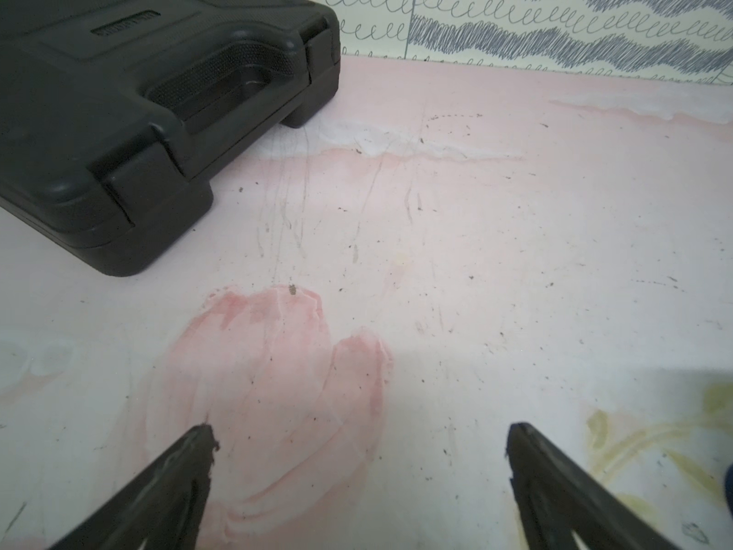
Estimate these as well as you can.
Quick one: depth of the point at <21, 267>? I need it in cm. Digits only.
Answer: 16.6
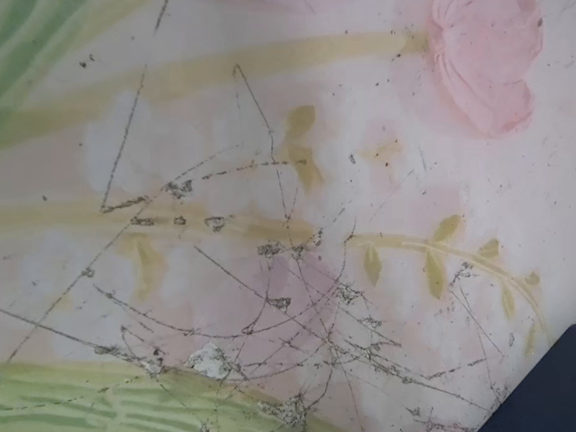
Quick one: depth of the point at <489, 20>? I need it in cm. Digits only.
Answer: 25.3
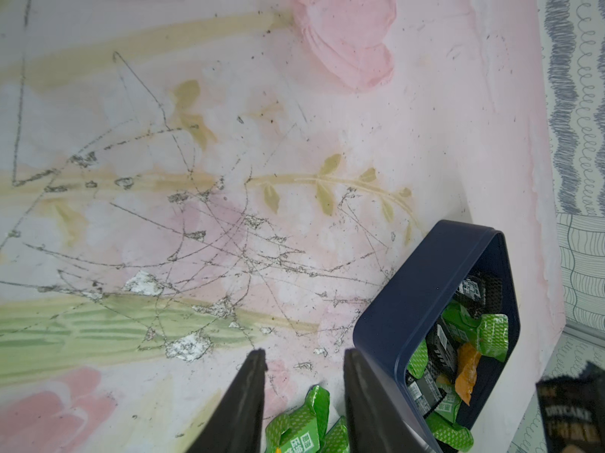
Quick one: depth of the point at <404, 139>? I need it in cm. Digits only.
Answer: 25.3
